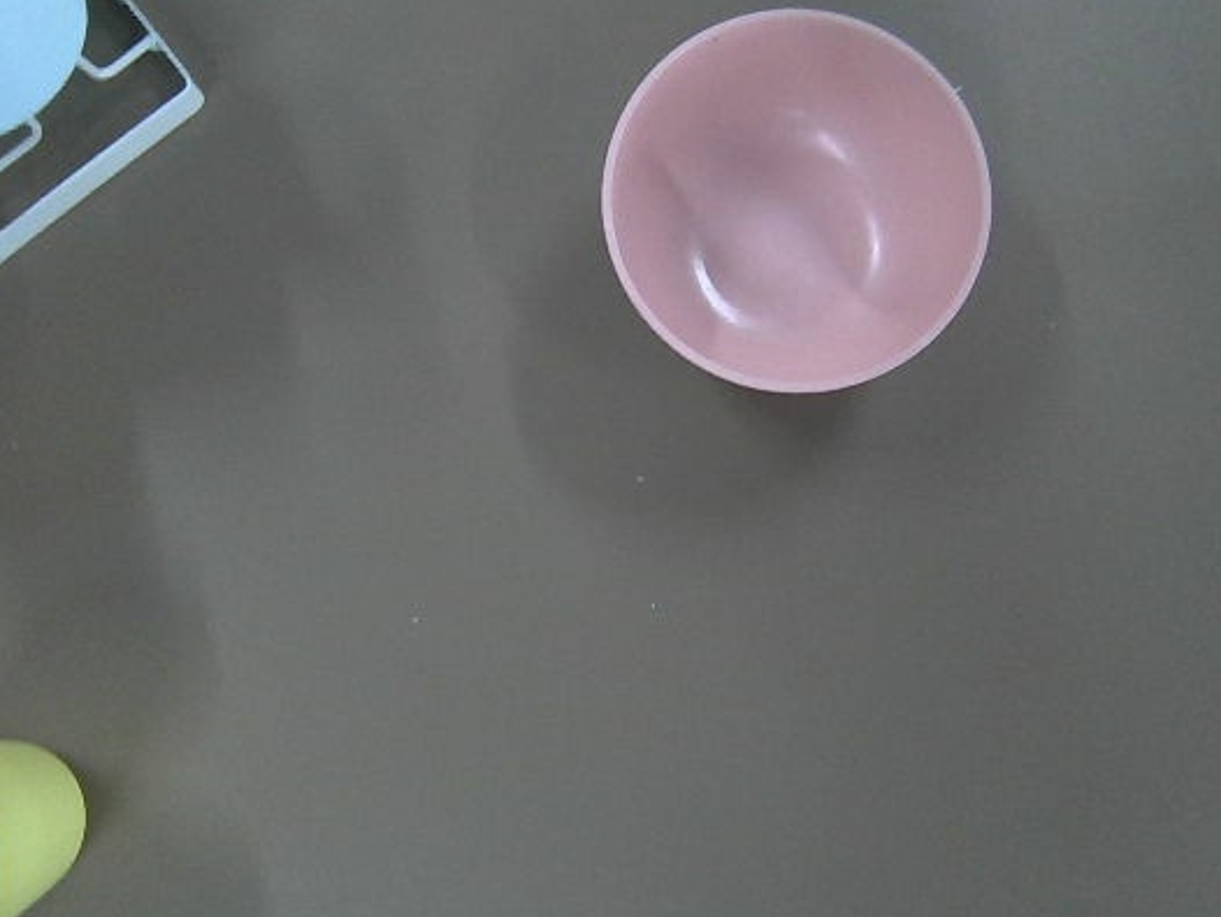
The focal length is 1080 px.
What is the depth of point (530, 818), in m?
0.410
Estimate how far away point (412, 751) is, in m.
0.414
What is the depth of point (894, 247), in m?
0.416
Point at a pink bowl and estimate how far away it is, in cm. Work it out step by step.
Position in the image: (795, 177)
Edges: (602, 200), (990, 200)
Size in pixels = 990 - 602 = 388 px
Actual size ≈ 13.9 cm
Distance = focal length · actual size / size in pixels = 1080 · 13.9 / 388 = 38.7 cm
